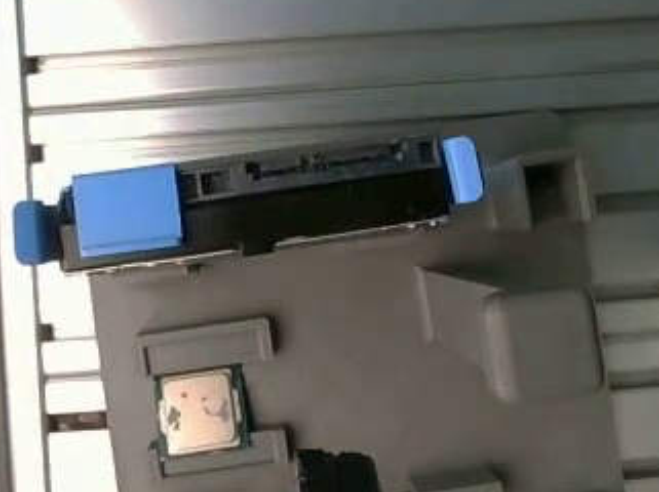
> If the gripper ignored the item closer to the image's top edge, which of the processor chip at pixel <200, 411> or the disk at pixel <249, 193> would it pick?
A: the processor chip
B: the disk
A
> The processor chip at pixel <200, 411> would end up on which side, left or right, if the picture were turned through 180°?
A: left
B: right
B
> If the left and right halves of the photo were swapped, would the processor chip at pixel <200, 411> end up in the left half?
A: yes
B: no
B
